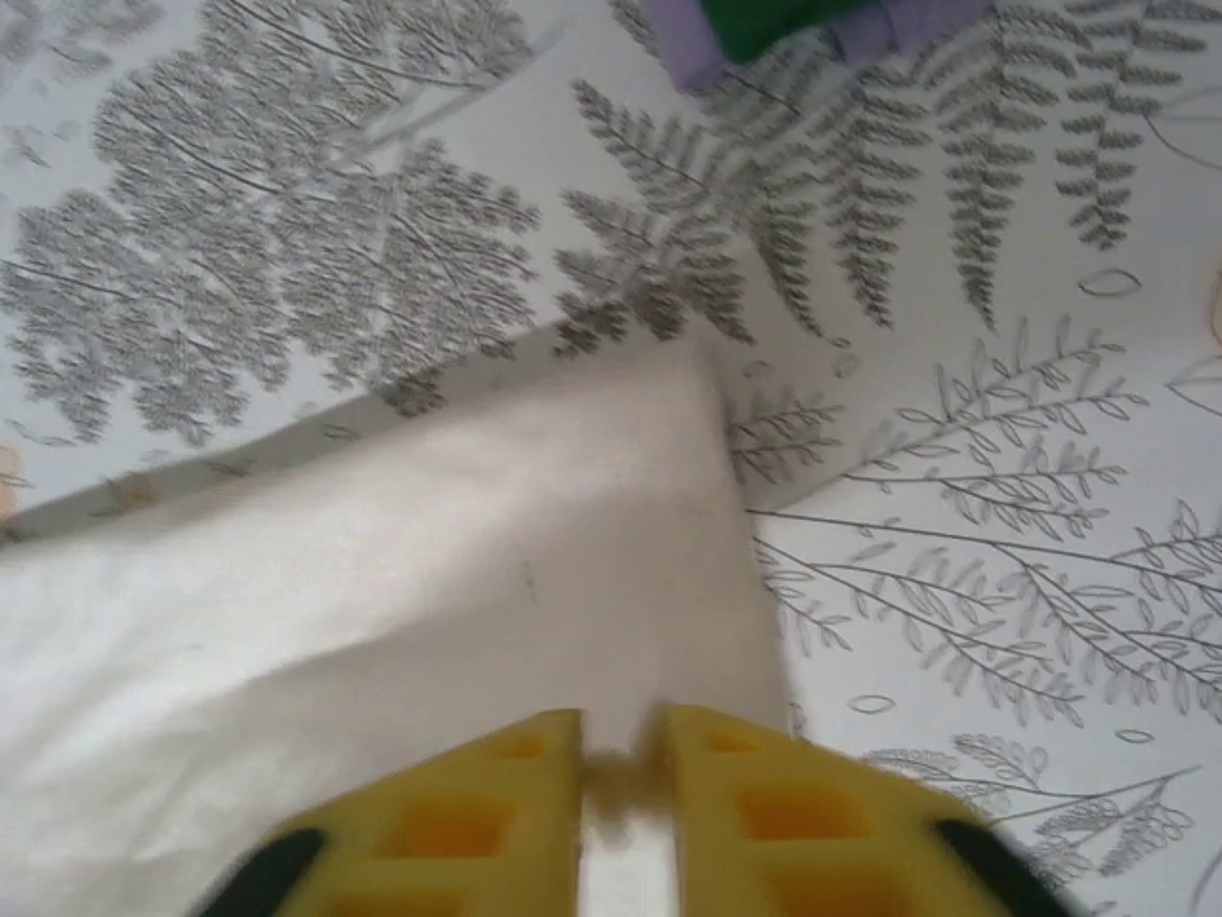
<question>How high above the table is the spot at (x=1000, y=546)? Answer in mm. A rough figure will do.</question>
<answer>0</answer>
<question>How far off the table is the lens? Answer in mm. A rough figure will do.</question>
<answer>149</answer>
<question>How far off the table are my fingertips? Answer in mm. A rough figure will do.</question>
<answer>64</answer>
